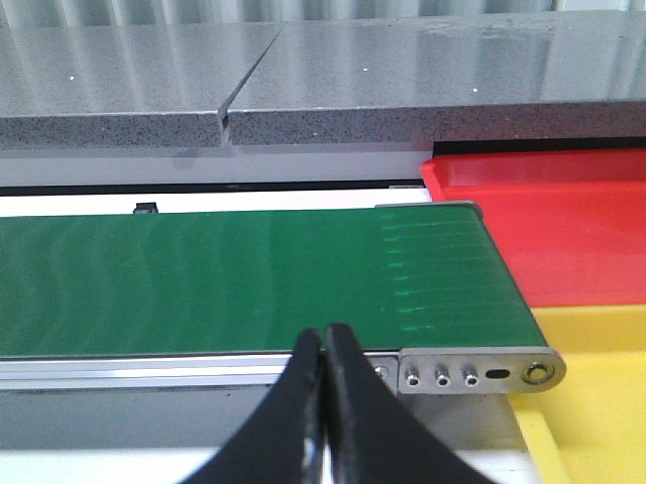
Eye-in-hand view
the yellow tray @ 597,374 along-axis offset from the jaw tips ... 169mm
the red tray @ 565,222 along-axis offset from the jaw tips ... 357mm
the yellow tray @ 597,374 up/down from approach axis (gripper frame) ... 126mm down
the red tray @ 565,222 lateral position vs fingertips ... 230mm right
the yellow tray @ 597,374 left/right from fingers ... 171mm right
